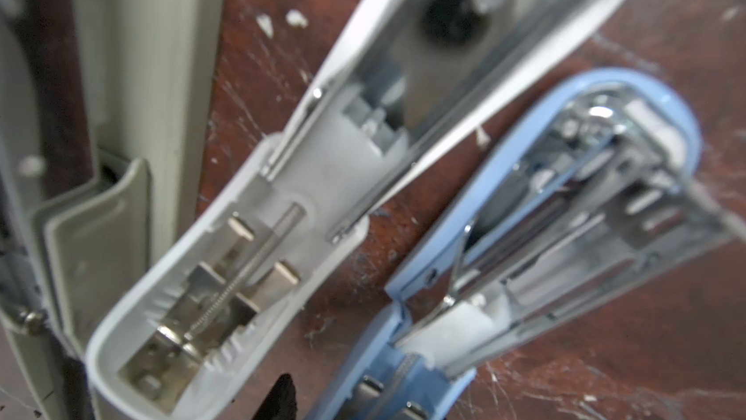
Would pushing the long beige stapler seen at column 147, row 93 away from the small blue stapler seen at column 409, row 414 send it rightward in this image?
No
Along the camera's left-right direction, which way would the small blue stapler seen at column 409, row 414 have to move to get farther from the long beige stapler seen at column 147, row 93: right or left?
Right
